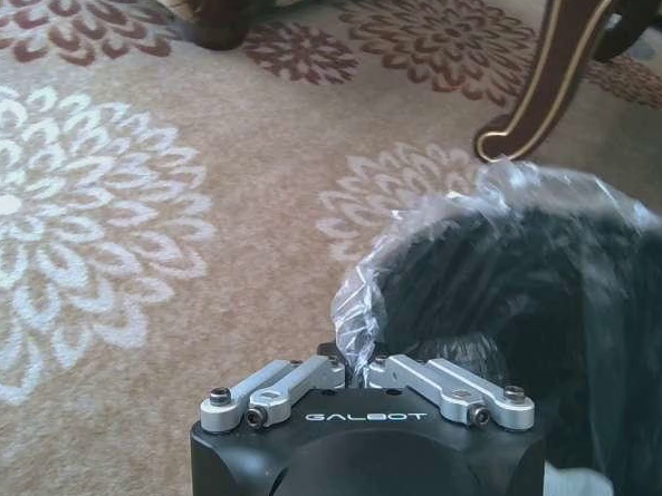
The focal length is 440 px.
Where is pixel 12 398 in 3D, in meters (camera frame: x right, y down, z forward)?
(-0.268, 0.127, 0.364)

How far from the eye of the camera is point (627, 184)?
0.798 meters

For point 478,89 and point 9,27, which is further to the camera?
point 478,89

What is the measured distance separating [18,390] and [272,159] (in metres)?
0.401

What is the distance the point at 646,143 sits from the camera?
2.997ft

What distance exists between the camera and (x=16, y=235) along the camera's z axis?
461mm

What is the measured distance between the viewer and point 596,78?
1.069m

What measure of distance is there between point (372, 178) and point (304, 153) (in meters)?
0.107

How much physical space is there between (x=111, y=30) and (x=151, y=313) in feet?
1.828

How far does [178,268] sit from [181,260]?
11 mm

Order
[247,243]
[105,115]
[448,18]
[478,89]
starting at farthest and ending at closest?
[448,18] > [478,89] > [105,115] > [247,243]

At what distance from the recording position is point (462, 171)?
71.2 centimetres

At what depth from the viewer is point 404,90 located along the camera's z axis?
828 millimetres

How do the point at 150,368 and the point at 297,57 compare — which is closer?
the point at 150,368

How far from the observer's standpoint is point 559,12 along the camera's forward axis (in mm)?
568

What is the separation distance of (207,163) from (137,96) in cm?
17.0

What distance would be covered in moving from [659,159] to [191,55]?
0.920 meters

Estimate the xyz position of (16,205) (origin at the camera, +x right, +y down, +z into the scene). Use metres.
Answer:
(-0.350, -0.047, 0.483)

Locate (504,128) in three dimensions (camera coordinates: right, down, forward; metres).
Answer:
(0.274, -0.190, 0.697)

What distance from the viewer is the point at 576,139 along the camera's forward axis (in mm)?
857

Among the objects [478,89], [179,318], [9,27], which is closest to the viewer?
[179,318]

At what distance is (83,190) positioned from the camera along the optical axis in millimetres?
517

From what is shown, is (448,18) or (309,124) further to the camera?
(448,18)
